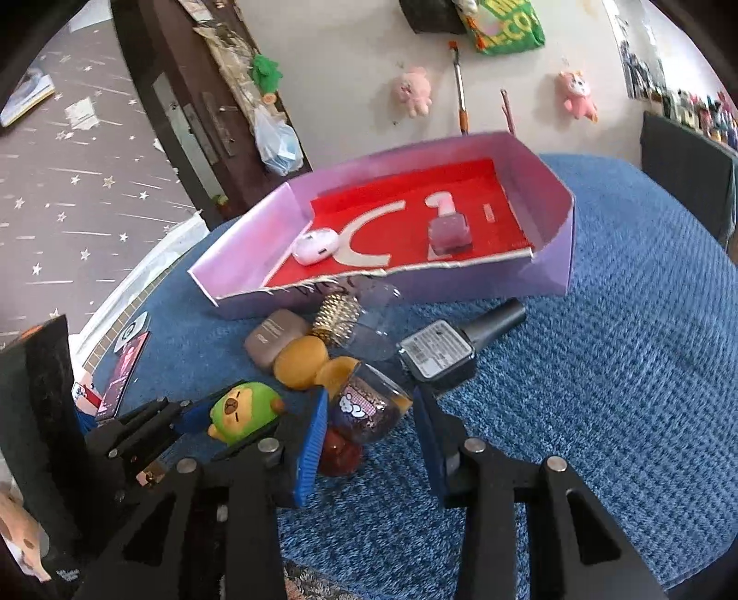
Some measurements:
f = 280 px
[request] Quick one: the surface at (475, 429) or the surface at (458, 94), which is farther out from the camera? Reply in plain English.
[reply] I think the surface at (458, 94).
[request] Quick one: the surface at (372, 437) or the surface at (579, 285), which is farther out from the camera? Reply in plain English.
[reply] I think the surface at (579, 285).
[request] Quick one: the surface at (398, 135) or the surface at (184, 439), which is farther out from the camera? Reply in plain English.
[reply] I think the surface at (398, 135).
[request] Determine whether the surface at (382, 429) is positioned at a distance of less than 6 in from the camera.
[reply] yes
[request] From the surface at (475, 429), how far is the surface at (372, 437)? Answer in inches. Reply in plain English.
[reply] 2.0 in or so.
